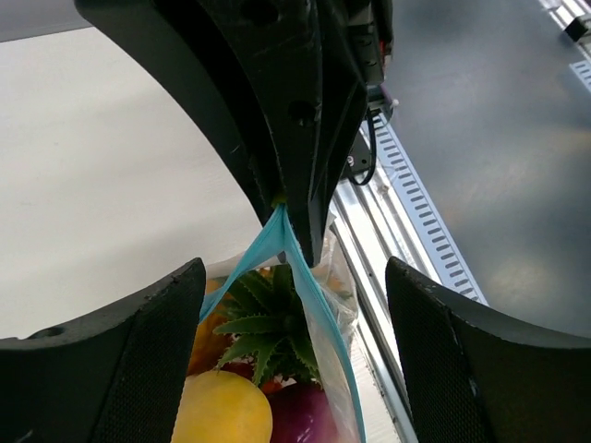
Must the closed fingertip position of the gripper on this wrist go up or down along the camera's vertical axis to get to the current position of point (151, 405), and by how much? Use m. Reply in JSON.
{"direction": "down", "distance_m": 0.030}

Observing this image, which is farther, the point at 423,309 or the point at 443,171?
the point at 443,171

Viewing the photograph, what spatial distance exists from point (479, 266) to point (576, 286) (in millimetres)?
121

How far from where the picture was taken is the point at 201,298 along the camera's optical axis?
140 millimetres

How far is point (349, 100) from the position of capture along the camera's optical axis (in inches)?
5.34

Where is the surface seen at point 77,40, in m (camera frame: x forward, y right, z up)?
(0.491, -0.305, 0.253)

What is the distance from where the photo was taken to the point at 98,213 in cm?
40.2

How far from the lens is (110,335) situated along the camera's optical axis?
0.08 metres

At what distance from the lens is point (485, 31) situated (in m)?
0.58

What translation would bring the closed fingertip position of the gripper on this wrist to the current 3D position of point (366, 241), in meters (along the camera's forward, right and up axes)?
(0.271, 0.080, -0.002)

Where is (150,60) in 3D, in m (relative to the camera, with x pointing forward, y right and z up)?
(0.101, -0.042, 0.046)

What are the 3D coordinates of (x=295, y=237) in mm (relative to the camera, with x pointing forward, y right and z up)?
(148, -1, -5)

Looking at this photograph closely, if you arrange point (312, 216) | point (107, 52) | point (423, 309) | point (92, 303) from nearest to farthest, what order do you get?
point (423, 309), point (312, 216), point (92, 303), point (107, 52)

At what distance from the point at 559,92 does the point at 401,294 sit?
0.59 metres

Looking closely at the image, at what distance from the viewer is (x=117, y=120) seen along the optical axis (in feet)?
1.47

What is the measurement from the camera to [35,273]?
372 millimetres

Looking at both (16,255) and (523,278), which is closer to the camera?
(16,255)

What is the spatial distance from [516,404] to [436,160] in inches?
17.72

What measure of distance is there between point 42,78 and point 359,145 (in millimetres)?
418

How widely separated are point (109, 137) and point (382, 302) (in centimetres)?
37.9

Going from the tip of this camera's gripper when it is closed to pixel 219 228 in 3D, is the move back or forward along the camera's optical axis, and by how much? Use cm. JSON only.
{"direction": "forward", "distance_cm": 26.0}

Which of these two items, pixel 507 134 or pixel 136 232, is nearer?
pixel 136 232

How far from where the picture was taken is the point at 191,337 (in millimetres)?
128

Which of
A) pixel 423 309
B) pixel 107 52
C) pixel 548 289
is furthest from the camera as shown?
pixel 107 52

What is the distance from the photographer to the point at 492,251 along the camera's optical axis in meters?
0.43

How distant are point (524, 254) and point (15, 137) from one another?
0.63m

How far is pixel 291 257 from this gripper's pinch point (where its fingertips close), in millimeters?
6
